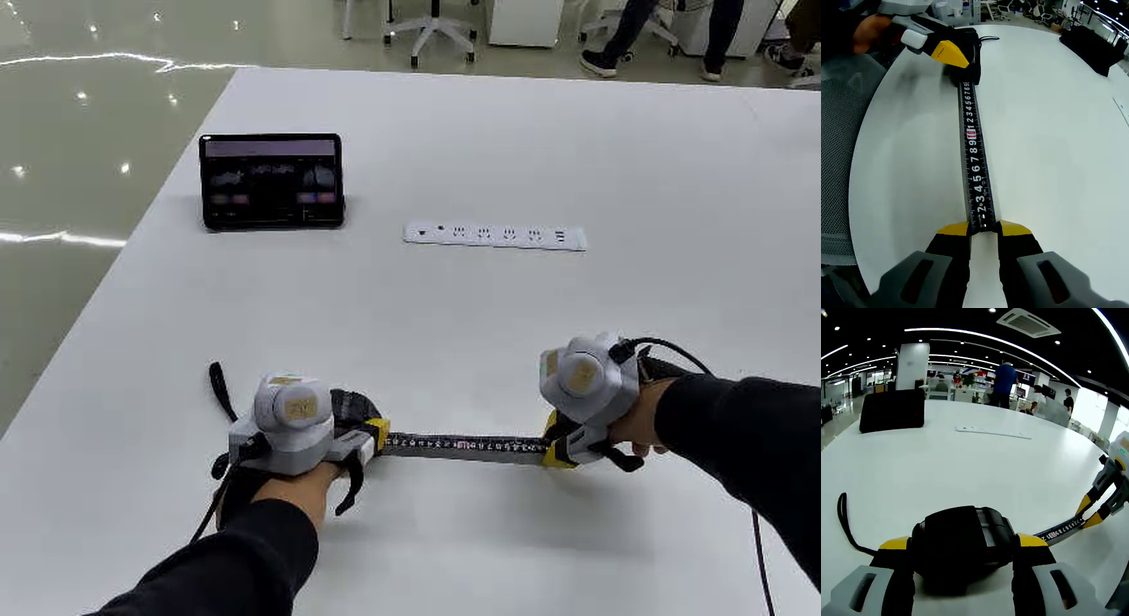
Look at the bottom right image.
Report the depth difference of the surface at <1008, 367> with respect to the black tape measure case located at <961, 546>.
=> Around 223 centimeters
Report the depth difference of the surface at <971, 372> with respect to the surface at <1066, 533>.
=> Around 548 centimeters
Report the depth difference of the surface at <1034, 420> with respect to the surface at <1012, 567>.
=> Around 78 centimeters
Report the depth difference of the surface at <945, 359> with respect to the surface at <1007, 373>.
=> Around 282 centimeters
Say how far the surface at <1007, 373> is from the black tape measure case located at <961, 546>.
=> Around 304 centimeters
